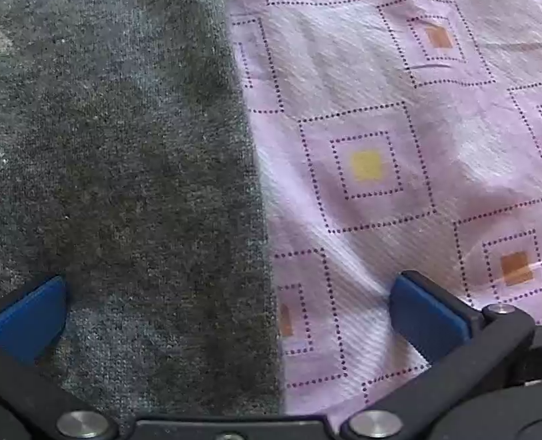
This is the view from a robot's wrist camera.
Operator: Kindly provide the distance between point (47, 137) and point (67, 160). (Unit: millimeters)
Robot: about 11 mm
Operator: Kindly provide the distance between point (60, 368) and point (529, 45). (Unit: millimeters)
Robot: about 195 mm
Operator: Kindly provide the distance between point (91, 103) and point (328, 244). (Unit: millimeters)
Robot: about 84 mm
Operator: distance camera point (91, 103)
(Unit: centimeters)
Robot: about 14.5 cm
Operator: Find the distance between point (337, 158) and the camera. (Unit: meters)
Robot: about 0.149 m
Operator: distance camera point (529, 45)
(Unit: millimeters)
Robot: about 164 mm
